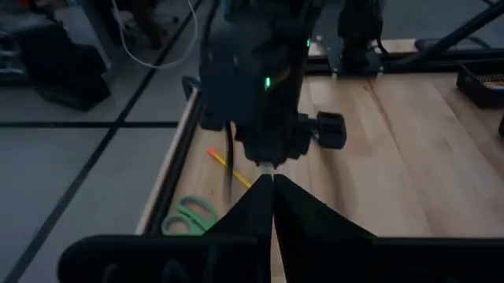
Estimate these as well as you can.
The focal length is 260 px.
Relative to the gripper's current aim, how far over and up or down is the scissors @ (198, 224)? Roughly is fine.
Answer: In the wrist camera view, aligning the jaws with the scissors @ (198, 224) takes a move of 92 mm to the left and 184 mm down.
For alignment with the yellow pencil @ (213, 152), would you move the gripper left or right?
Answer: The yellow pencil @ (213, 152) lies to the gripper's left.
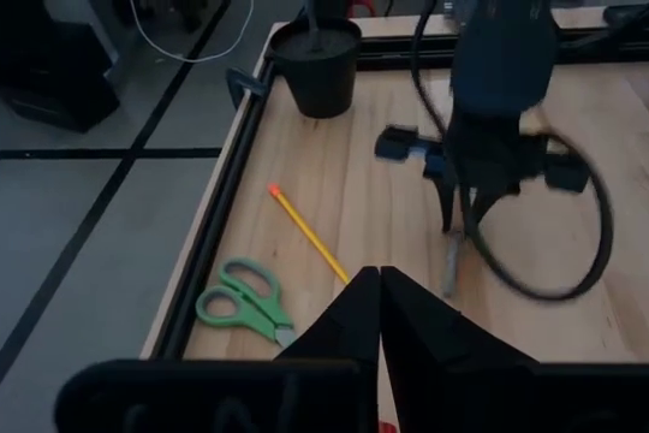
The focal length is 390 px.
Relative to the gripper's current aim, how far over and up or down is the dark plant pot @ (316, 71)? Roughly is fine.
Answer: In the wrist camera view, aligning the jaws with the dark plant pot @ (316, 71) takes a move of 53 mm to the left and 64 mm up.
For alignment with the scissors @ (260, 314), would you move the gripper left or right?
Answer: The scissors @ (260, 314) lies to the gripper's left.
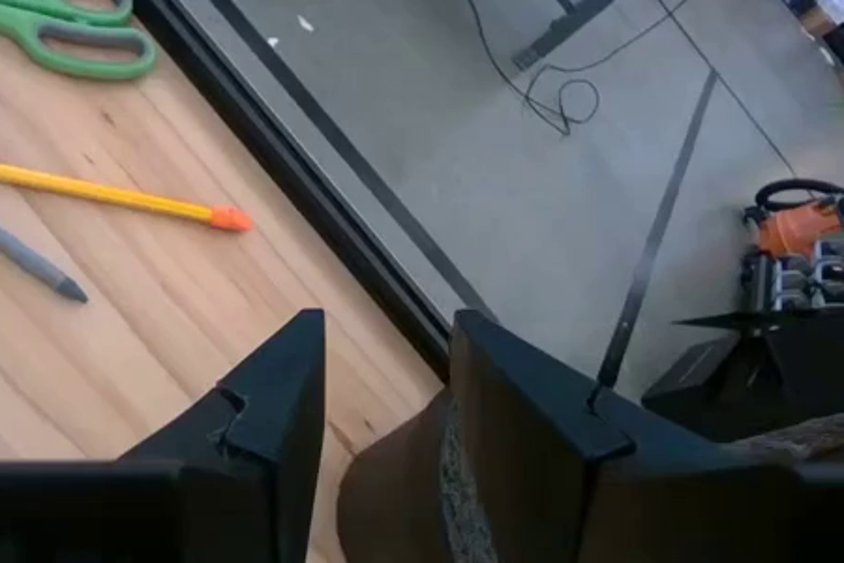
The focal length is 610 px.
For alignment with the yellow pencil @ (222, 216), would you move the gripper left or right?
Answer: The yellow pencil @ (222, 216) lies to the gripper's left.
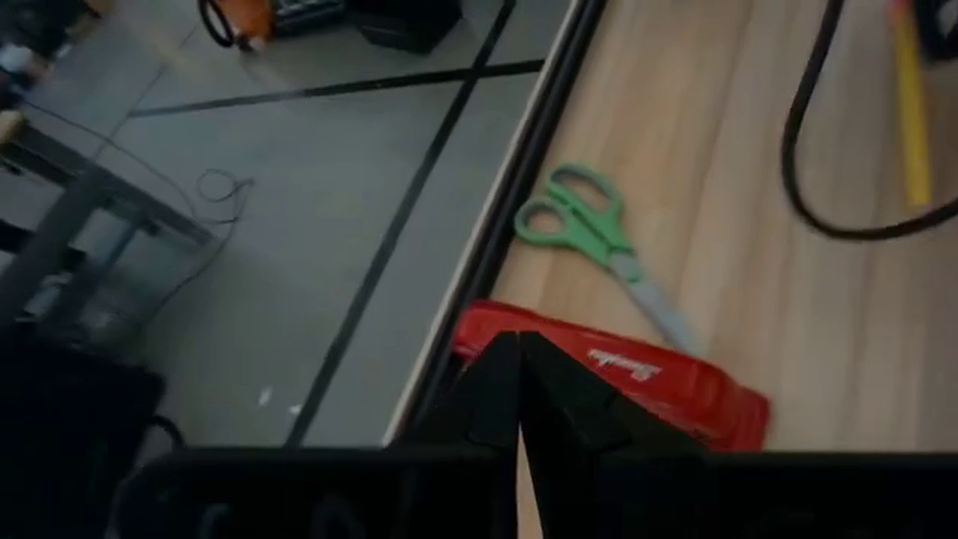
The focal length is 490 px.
For alignment with the yellow pencil @ (913, 122), would you move the gripper left or right?
Answer: The yellow pencil @ (913, 122) lies to the gripper's right.
